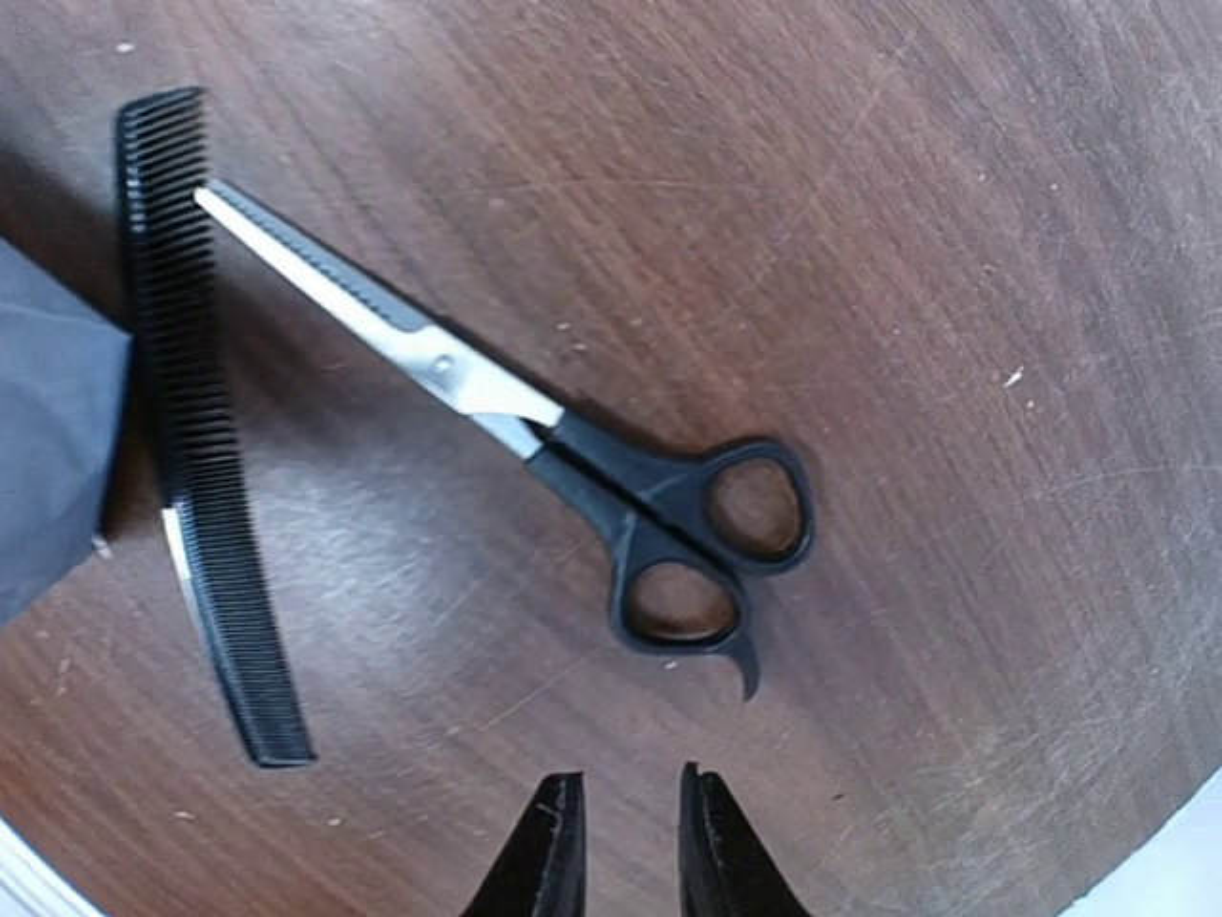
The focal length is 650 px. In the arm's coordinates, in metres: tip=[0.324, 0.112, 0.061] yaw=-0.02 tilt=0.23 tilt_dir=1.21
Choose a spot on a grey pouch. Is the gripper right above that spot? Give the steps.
Grey pouch: pixel (62, 352)
Spot straight below the gripper: (611, 648)
Error right in the image ≈ -0.120 m
Error up in the image ≈ 0.075 m
Image right, in the arm's axes = (cos(yaw), sin(yaw)) = (cos(-0.02), sin(-0.02)) = (1.000, -0.020)
Image up, in the arm's axes = (-sin(yaw), cos(yaw)) = (0.020, 1.000)
Move = error right · image right + error up · image up = -0.120 · (1.000, -0.020) + 0.075 · (0.020, 1.000) = (-0.118, 0.077) m
Goal = tip + move = (0.324, 0.112) + (-0.118, 0.077) = (0.206, 0.189) m
Distance to move = √((-0.118)² + 0.077²) = 0.141 m
Lined up (within 0.02 m)? 0.141 ≥ 0.02, so no
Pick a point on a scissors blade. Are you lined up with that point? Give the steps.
Scissors blade: pixel (447, 367)
Spot straight below the gripper: (611, 648)
Error right in the image ≈ -0.031 m
Error up in the image ≈ 0.064 m
Image right, in the arm's axes = (cos(yaw), sin(yaw)) = (cos(-0.02), sin(-0.02)) = (1.000, -0.020)
Image up, in the arm's axes = (-sin(yaw), cos(yaw)) = (0.020, 1.000)
Move = error right · image right + error up · image up = -0.031 · (1.000, -0.020) + 0.064 · (0.020, 1.000) = (-0.030, 0.065) m
Goal = tip + move = (0.324, 0.112) + (-0.030, 0.065) = (0.294, 0.177) m
Distance to move = √((-0.030)² + 0.065²) = 0.072 m
Lined up (within 0.02 m)? 0.072 ≥ 0.02, so no
